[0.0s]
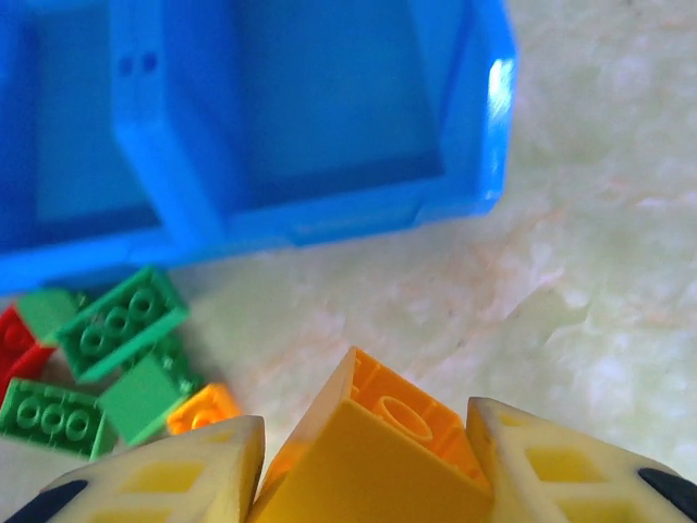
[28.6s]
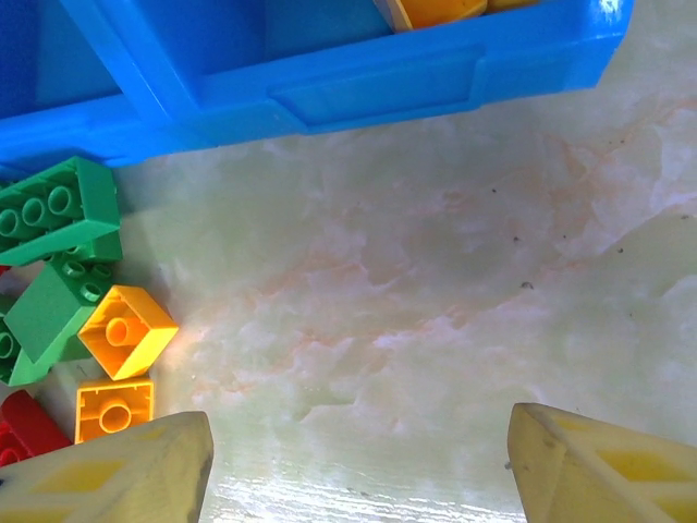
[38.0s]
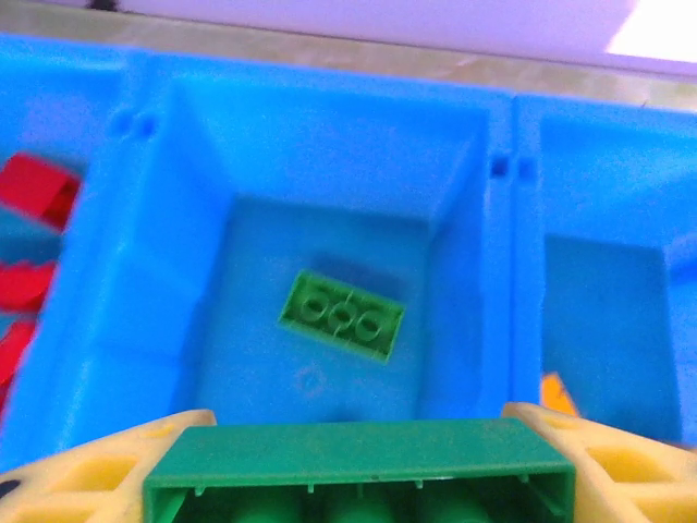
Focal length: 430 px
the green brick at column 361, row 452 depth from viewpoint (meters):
0.07
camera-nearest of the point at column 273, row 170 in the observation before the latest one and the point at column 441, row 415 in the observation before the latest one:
point at column 441, row 415 in the observation before the latest one
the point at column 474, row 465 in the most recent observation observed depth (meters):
0.06
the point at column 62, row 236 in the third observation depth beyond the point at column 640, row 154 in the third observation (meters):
0.08
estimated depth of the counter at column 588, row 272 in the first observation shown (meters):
0.25
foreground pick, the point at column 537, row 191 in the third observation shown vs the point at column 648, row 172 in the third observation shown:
point at column 537, row 191 in the third observation shown
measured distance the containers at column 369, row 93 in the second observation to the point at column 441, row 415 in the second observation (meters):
0.13
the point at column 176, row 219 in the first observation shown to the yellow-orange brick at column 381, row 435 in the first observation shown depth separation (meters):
0.13
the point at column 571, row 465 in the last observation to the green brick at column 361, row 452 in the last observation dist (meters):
0.03
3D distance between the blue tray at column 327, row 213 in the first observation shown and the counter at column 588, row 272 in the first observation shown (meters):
0.16
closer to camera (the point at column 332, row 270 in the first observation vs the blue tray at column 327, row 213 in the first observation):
blue tray at column 327, row 213 in the first observation
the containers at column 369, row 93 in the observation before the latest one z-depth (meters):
0.15
